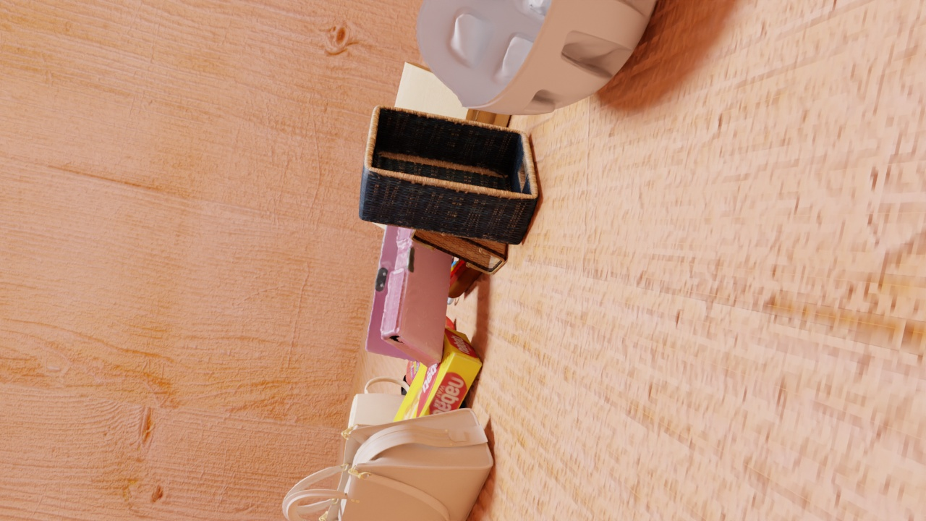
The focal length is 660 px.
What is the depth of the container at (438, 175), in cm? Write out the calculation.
Edge pixels: (363, 163), (539, 194)
Actual size: about 20.3 cm
Size in pixels = sqrt((539 - 363)^2 + (194 - 163)^2) = 179 px
Depth = focal length * actual size / size in pixels = 660 * 20.3 / 179 = 74.8 cm
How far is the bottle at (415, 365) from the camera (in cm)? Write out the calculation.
Edge pixels: (452, 319), (403, 380)
Actual size: about 12.2 cm
Size in pixels = sqrt((452 - 403)^2 + (380 - 319)^2) = 78 px
Depth = focal length * actual size / size in pixels = 660 * 12.2 / 78 = 103.2 cm
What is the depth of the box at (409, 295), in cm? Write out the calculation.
Edge pixels: (412, 229), (392, 356)
Actual size: about 16.9 cm
Size in pixels = sqrt((412 - 392)^2 + (356 - 229)^2) = 129 px
Depth = focal length * actual size / size in pixels = 660 * 16.9 / 129 = 86.5 cm
